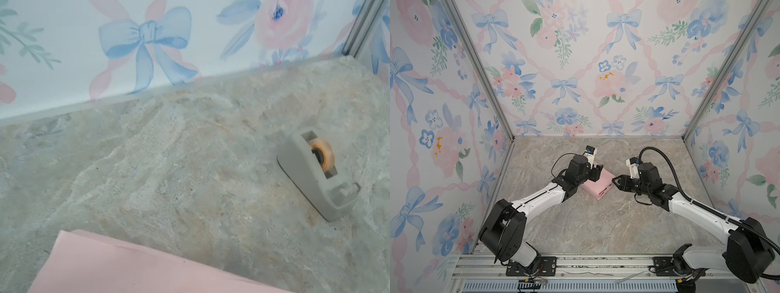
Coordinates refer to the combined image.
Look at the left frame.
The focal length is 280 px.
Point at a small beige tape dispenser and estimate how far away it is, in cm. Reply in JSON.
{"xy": [316, 176], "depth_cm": 36.6}
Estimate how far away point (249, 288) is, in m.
0.220
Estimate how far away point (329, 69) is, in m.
0.612
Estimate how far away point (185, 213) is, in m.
0.342
